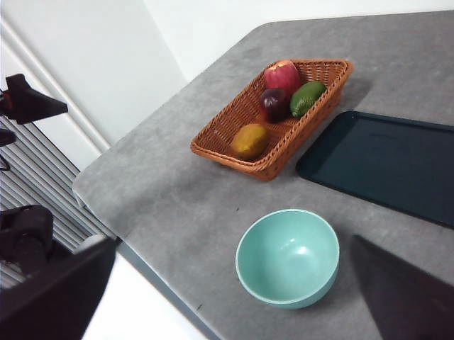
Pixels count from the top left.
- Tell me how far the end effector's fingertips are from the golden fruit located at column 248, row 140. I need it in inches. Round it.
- 17 inches
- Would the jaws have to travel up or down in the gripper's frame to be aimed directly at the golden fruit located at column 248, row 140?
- down
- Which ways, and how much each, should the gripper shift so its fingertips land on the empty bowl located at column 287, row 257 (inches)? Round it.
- right 3 inches, down 7 inches and forward 9 inches
